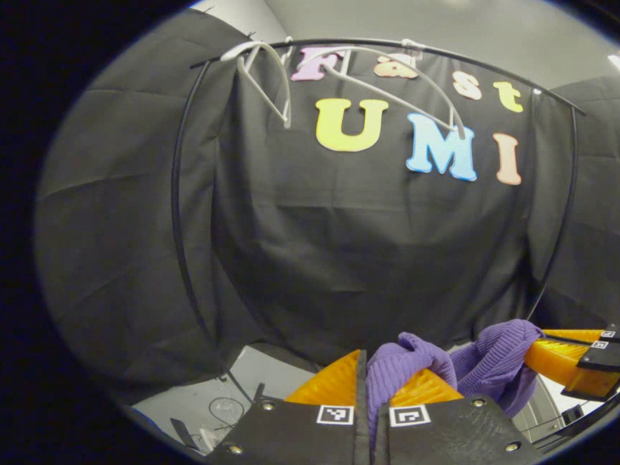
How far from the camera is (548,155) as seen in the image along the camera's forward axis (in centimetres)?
55.4

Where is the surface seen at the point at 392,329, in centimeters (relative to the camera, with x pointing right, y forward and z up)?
(33.2, 85.4, -48.0)

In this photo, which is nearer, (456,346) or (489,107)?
(489,107)

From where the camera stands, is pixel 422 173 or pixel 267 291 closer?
pixel 422 173

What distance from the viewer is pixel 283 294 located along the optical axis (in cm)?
95.3

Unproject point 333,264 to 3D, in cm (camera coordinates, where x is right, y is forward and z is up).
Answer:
(9.0, 87.8, -14.2)

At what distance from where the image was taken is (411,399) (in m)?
0.071

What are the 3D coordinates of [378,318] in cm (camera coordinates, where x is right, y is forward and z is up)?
(26.8, 86.1, -41.4)

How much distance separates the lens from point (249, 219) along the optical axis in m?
0.956

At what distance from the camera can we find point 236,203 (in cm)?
96.9

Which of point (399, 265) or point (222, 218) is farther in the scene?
point (222, 218)

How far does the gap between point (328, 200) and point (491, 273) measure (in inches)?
30.95

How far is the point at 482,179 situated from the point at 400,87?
593 mm

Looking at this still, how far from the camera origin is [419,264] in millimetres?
784

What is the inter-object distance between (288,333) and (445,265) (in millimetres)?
781

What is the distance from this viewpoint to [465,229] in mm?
716

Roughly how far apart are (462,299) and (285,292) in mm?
759

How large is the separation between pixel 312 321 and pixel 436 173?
870 mm

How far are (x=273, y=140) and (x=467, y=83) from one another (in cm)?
96.2

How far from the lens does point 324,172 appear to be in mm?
860

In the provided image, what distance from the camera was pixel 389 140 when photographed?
2.544 feet
